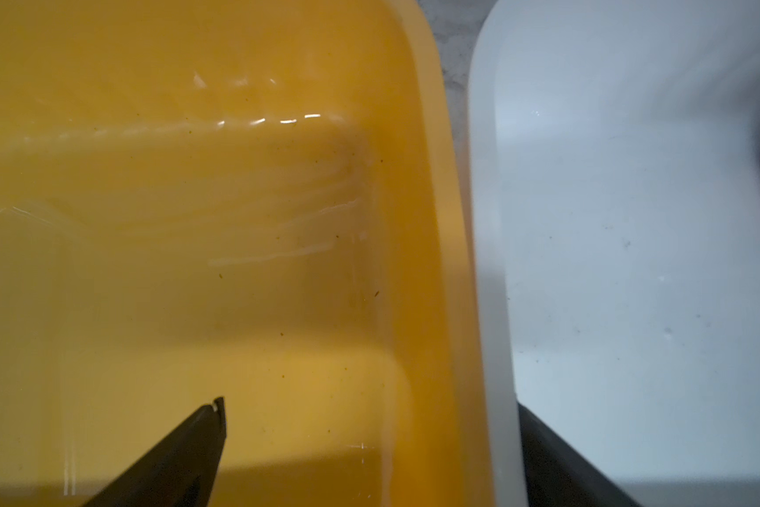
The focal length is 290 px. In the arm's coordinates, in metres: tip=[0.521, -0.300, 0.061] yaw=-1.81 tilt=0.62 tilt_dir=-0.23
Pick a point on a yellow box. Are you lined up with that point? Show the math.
Yellow box: at (427, 119)
Spot straight below the gripper: (357, 380)
Error right in the image ≈ 0.021 m
Error up in the image ≈ 0.083 m
Image right, in the arm's axes = (cos(yaw), sin(yaw)) = (cos(-1.81), sin(-1.81)) = (-0.237, -0.972)
Image up, in the arm's axes = (-sin(yaw), cos(yaw)) = (0.972, -0.237)
Move = error right × image right + error up × image up = 0.021 × (-0.237, -0.972) + 0.083 × (0.972, -0.237) = (0.076, -0.040) m
Goal = tip + move = (0.521, -0.300) + (0.076, -0.040) = (0.597, -0.340) m
Distance to move = √(0.076² + (-0.040)²) = 0.086 m
Lined up (within 0.02 m)? 0.086 ≥ 0.02, so no
